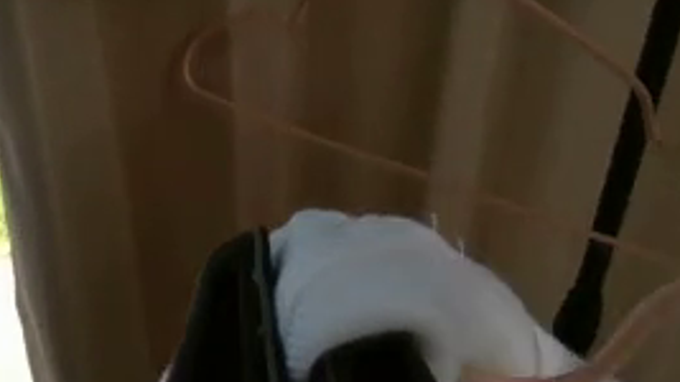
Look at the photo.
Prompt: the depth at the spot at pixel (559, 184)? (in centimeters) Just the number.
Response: 66.7

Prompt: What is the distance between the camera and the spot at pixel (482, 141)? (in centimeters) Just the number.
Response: 62.9

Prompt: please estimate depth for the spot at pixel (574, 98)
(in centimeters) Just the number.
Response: 63.6

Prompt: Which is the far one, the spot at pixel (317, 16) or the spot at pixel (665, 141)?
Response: spot at pixel (665, 141)

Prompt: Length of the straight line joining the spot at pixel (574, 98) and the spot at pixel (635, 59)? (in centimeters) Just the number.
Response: 5.1

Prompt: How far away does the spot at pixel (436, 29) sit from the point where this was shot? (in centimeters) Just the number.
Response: 58.0

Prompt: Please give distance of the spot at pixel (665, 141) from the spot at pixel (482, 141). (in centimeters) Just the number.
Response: 15.8

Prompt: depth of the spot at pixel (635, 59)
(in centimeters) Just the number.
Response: 64.3

